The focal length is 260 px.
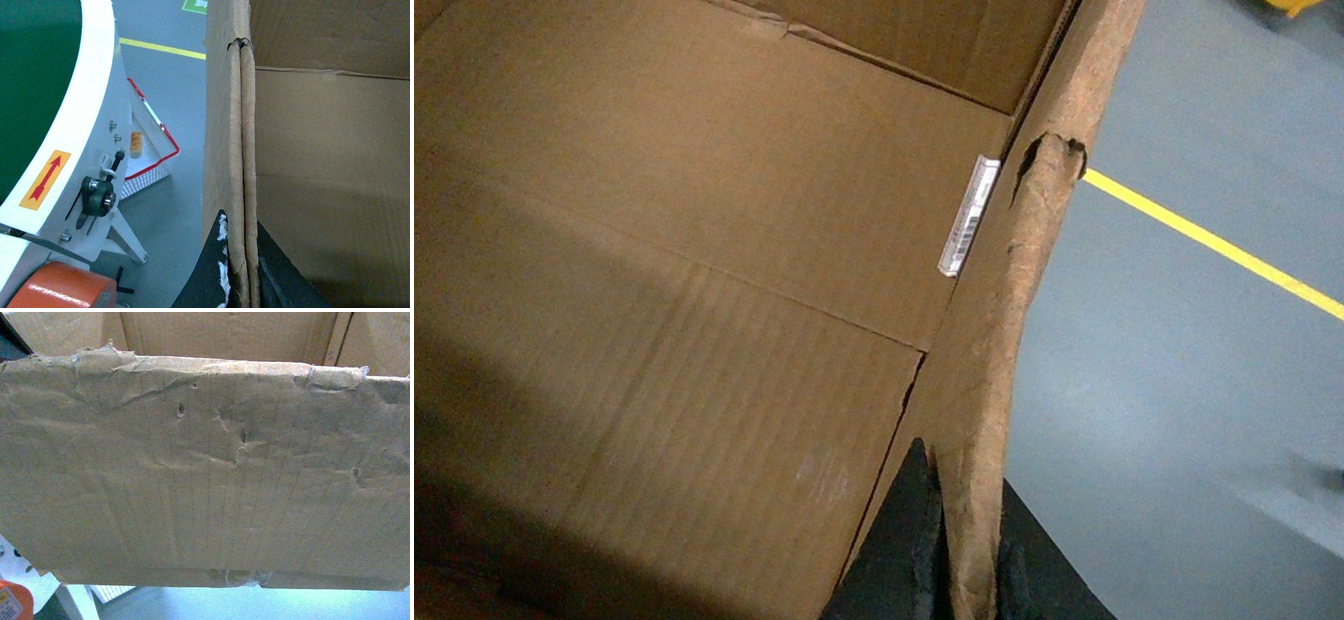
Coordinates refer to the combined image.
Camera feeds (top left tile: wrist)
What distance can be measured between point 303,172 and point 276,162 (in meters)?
0.030

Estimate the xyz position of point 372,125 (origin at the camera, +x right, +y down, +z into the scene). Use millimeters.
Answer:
(192, -41, 307)

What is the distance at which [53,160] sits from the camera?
36.1cm

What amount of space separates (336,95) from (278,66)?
0.266 ft

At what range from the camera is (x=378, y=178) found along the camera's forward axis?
278 millimetres

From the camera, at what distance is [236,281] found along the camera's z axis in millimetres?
66

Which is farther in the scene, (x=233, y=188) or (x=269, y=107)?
(x=269, y=107)

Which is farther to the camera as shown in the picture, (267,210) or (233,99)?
(267,210)

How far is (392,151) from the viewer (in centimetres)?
29.3

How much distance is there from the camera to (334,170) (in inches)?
11.04

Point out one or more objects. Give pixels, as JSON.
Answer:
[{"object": "conveyor", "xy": [39, 83]}, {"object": "white frame leg", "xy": [131, 240]}]

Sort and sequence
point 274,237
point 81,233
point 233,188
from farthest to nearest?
1. point 81,233
2. point 274,237
3. point 233,188

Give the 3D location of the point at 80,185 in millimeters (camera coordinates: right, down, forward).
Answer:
(-198, 39, 393)

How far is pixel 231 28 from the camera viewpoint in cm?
9.8

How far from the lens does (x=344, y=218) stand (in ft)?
0.853

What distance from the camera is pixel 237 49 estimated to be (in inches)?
3.47

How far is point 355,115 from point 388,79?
0.075 metres

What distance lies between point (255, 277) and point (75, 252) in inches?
16.97
